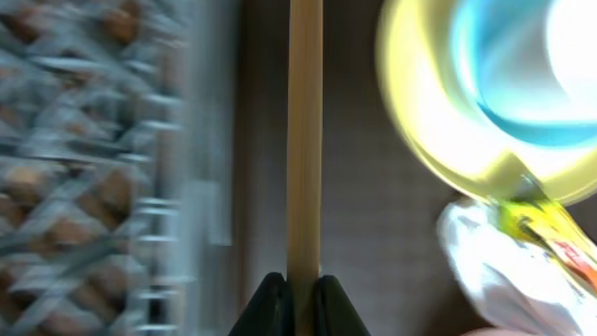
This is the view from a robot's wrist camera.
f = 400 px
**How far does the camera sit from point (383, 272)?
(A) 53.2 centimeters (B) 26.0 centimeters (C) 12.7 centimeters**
(B) 26.0 centimeters

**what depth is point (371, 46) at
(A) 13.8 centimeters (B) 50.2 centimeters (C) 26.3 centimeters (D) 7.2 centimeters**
(C) 26.3 centimeters

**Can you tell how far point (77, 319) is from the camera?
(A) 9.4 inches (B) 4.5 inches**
(A) 9.4 inches

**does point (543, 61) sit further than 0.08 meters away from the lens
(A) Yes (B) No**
(A) Yes

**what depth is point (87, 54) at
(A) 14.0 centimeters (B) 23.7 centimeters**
(B) 23.7 centimeters

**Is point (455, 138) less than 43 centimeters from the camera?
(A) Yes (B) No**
(A) Yes

